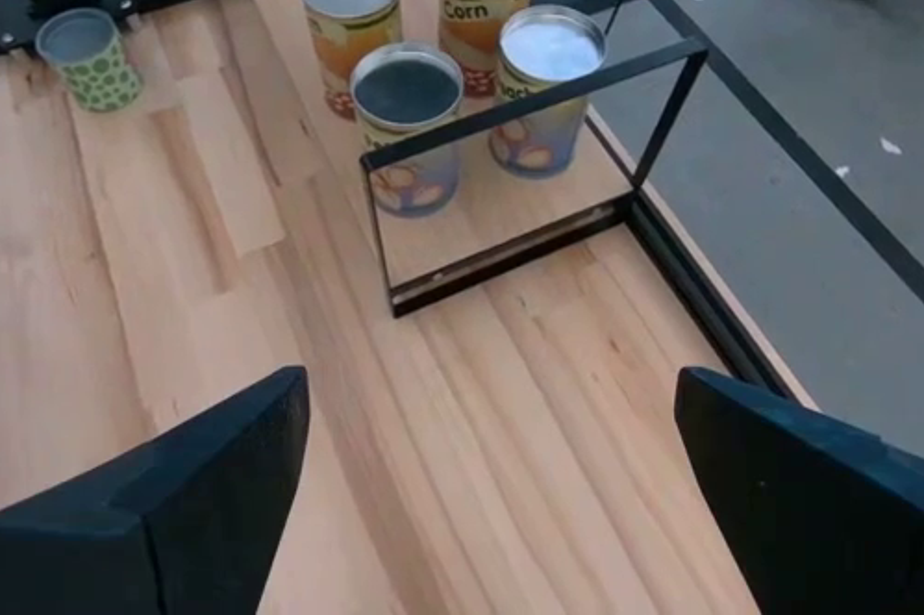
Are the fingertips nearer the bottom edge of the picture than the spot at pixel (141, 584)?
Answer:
No
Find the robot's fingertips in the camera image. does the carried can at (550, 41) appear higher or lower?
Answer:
Higher
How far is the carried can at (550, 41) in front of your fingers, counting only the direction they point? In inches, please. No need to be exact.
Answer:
13in
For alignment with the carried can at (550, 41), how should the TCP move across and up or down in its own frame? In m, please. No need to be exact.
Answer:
Right by 0.06m / up by 0.07m
